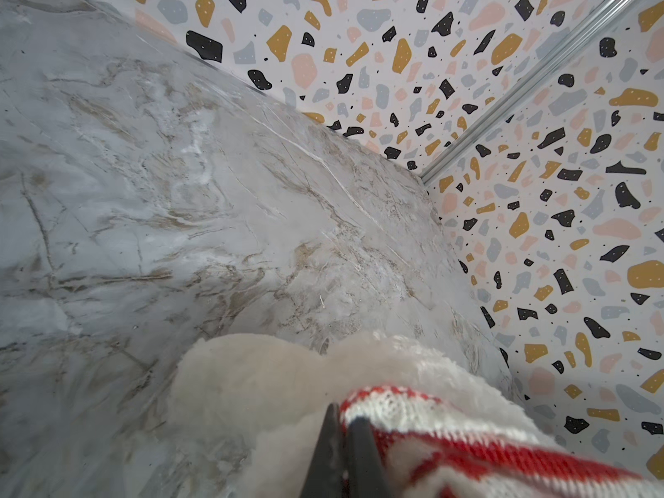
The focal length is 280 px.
How far from the camera would you say the knit sweater at (424, 416) is?
1: 16.3 centimeters
2: 8.4 centimeters
3: 31.9 centimeters
4: 4.3 centimeters
2
How far is it from the knit sweater at (424, 416) over to pixel (38, 86)?
1: 9.3 centimeters
2: 43.6 centimeters
3: 20.1 centimeters
2
Measure how far pixel (372, 288) and pixel (154, 20) are from each other.
1: 52.0 centimeters
2: 24.4 centimeters
1
From this vantage point, how far off is pixel (352, 175)?
1: 38.3 centimeters
2: 60.1 centimeters
2
How far away does pixel (615, 409) sit from the point where this was shot?
1: 53.5 centimeters
2: 33.8 centimeters
1
